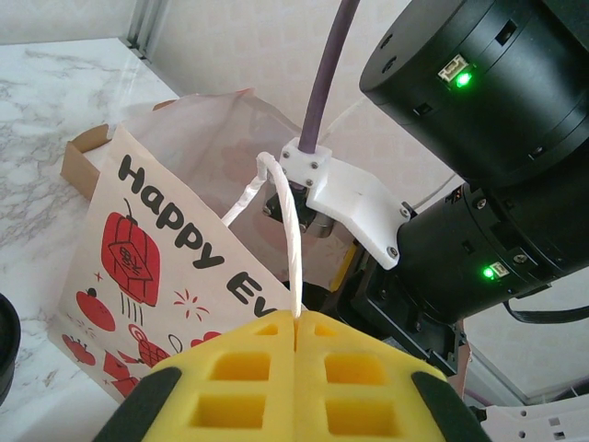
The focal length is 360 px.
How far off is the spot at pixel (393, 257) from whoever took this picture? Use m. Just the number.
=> 0.171
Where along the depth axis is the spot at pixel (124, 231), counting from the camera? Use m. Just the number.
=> 0.190
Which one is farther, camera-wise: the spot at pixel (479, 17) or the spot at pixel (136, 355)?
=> spot at pixel (136, 355)
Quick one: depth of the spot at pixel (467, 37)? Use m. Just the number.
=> 0.097
